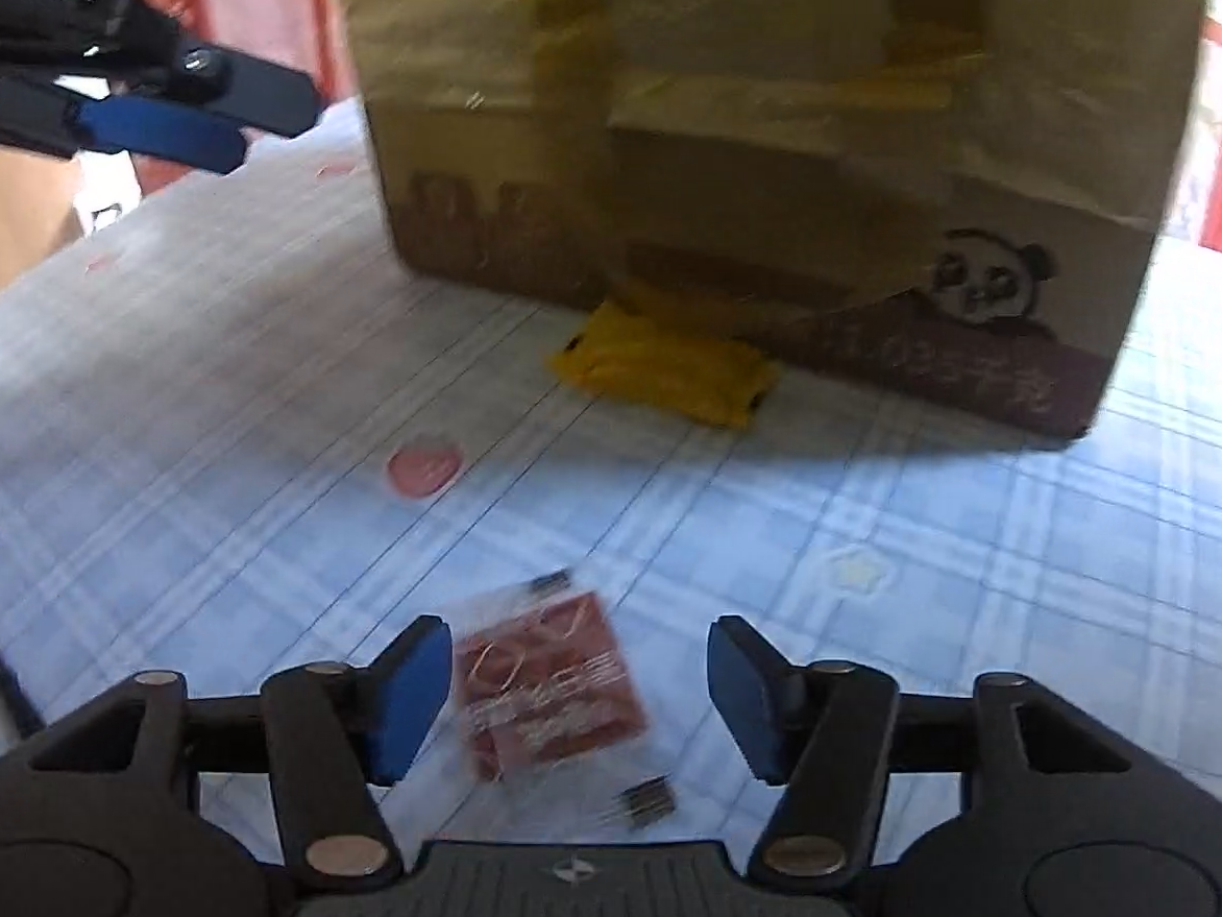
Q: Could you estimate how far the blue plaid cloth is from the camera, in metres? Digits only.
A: 0.274
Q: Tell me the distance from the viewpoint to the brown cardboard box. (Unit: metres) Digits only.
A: 0.196
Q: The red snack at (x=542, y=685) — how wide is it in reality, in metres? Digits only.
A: 0.041
